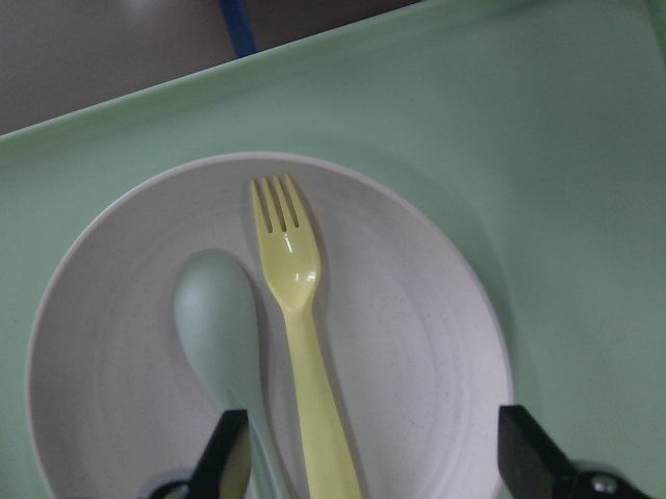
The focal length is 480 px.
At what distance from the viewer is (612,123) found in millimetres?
202

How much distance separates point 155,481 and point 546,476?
17.2cm

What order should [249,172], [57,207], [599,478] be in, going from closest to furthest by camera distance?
[599,478]
[249,172]
[57,207]

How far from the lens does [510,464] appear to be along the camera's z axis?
0.454 ft

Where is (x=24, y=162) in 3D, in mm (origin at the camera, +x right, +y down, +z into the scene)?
(-143, -41, 222)

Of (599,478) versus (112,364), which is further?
(112,364)

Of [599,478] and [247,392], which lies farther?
[247,392]

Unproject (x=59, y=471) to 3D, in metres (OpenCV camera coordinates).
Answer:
(-0.116, 0.093, 0.202)

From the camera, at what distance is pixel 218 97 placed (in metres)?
0.214

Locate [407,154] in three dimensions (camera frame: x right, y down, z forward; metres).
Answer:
(0.032, -0.042, 0.209)

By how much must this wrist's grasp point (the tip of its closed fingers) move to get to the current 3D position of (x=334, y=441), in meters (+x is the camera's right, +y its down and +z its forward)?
(-0.012, 0.023, 0.044)

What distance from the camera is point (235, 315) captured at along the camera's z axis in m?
0.204

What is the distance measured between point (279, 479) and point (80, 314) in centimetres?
11.3

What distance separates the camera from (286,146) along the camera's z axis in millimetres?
213

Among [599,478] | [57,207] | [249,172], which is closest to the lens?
[599,478]

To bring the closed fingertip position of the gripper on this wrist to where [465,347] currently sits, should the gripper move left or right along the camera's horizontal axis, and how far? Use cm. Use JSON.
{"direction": "right", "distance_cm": 4.1}

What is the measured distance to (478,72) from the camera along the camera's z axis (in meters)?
0.206

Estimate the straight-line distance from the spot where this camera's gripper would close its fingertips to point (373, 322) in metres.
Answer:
0.056

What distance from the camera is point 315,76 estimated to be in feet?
0.691

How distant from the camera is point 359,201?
196mm

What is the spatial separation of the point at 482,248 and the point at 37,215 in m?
0.202

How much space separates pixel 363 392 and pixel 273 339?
0.046m

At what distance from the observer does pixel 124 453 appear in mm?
213

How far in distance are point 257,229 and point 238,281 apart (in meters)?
0.024

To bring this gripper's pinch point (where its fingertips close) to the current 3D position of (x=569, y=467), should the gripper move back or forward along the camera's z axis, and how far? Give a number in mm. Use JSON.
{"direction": "back", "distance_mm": 48}
